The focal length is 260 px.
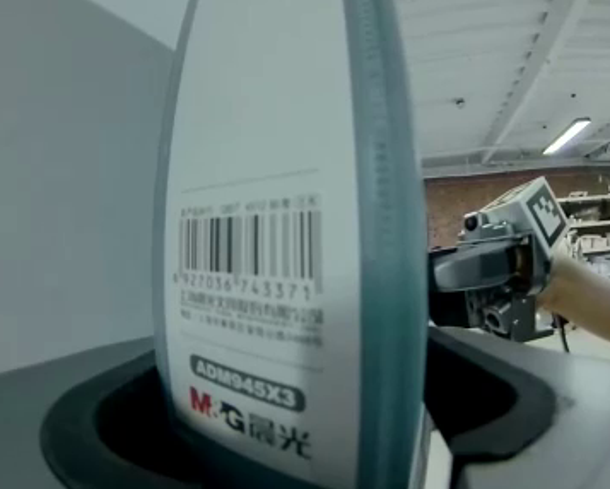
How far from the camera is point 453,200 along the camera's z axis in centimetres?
466.5

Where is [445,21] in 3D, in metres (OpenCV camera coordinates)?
(1.053, -1.644, 1.332)

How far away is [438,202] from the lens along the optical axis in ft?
15.725

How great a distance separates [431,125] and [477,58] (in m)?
1.460

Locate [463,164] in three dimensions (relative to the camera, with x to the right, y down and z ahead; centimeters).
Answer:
(316.8, -151.2, 441.8)

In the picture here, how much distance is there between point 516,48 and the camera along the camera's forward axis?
1430 millimetres

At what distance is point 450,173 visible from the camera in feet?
14.766

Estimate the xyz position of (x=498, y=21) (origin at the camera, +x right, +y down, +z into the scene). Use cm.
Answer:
(147.6, -164.7, 120.5)

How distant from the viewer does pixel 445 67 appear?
1.891 m

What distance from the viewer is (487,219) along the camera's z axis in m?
0.256

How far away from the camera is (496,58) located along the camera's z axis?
162.9 cm

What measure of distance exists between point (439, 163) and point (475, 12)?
11.771 ft

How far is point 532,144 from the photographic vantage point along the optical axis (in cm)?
351.4

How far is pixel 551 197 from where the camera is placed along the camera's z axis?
0.208 m

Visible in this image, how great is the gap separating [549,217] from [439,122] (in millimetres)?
3638
